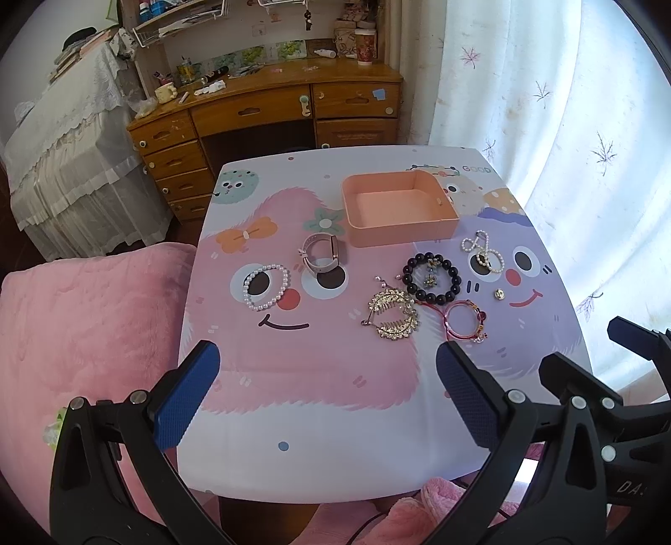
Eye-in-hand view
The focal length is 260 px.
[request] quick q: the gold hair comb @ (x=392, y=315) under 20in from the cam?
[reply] yes
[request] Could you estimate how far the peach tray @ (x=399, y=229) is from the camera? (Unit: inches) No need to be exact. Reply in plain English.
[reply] The range from the camera to the peach tray @ (x=399, y=229) is 15in.
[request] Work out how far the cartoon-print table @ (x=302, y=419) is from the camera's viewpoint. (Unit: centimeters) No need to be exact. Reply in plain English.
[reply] The distance between the lens and the cartoon-print table @ (x=302, y=419) is 27cm.
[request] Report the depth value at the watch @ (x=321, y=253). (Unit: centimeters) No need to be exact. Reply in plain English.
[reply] The watch @ (x=321, y=253) lies at roughly 41cm from the camera.
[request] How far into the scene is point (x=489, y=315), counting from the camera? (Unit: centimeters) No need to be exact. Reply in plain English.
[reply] Point (x=489, y=315) has a depth from the camera of 33cm.
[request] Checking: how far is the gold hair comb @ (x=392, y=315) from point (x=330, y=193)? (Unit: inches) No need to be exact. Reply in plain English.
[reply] A string stretched from the gold hair comb @ (x=392, y=315) to point (x=330, y=193) would measure 10in.
